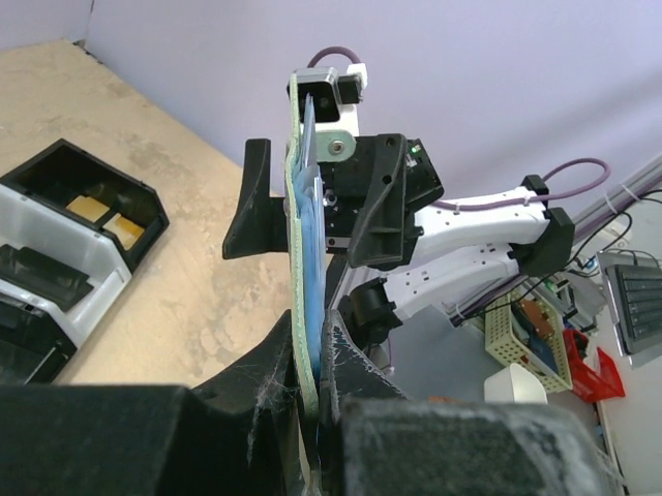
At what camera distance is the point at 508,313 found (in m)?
0.97

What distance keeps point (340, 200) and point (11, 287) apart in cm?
35.3

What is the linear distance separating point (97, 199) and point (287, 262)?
334 mm

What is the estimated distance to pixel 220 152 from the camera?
0.87 metres

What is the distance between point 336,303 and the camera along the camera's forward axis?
79.3cm

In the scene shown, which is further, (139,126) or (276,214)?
(139,126)

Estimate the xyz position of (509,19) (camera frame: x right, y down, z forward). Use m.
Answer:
(0.277, -0.372, 0.636)

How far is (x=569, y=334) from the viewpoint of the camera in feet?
8.88

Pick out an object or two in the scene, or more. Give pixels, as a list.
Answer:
- purple cable (585,160)

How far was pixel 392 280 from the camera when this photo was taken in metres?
0.63

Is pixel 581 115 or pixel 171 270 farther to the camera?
pixel 581 115

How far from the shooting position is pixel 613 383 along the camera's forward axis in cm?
276.5

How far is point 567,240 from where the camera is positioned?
50.8 centimetres

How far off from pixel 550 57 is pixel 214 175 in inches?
25.22

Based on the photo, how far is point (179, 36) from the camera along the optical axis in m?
0.79

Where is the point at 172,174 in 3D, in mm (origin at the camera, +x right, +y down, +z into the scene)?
(-306, -145, 748)

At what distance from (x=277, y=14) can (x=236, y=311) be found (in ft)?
1.75

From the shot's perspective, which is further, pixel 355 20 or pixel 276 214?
pixel 355 20
